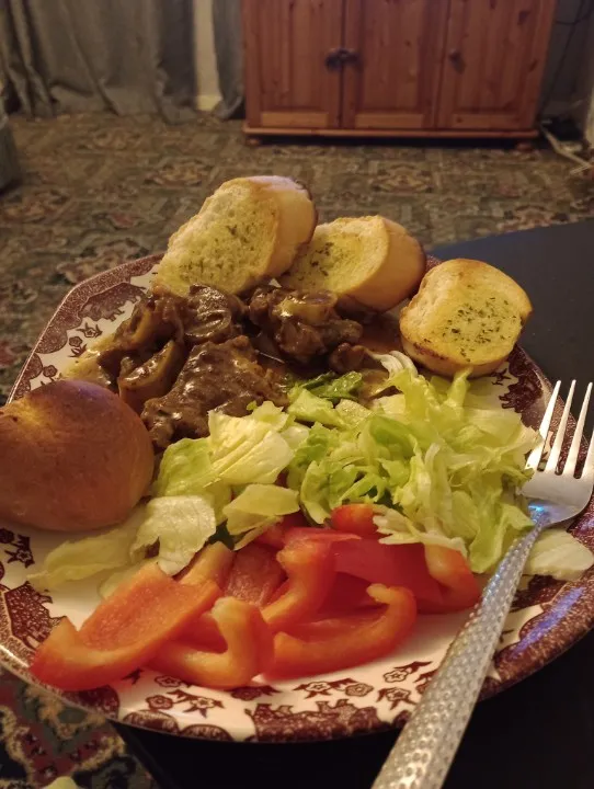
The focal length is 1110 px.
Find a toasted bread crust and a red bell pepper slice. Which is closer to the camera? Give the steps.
Toasted bread crust: at (247, 261), depth: about 55.0 cm
Red bell pepper slice: at (121, 630), depth: about 36.6 cm
Compare the depths: 36.6 < 55.0
Closer to the camera: red bell pepper slice
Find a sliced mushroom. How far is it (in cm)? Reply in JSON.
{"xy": [151, 376], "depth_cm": 48.2}
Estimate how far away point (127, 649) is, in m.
0.356
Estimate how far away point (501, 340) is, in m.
0.498
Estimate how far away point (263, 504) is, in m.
0.409
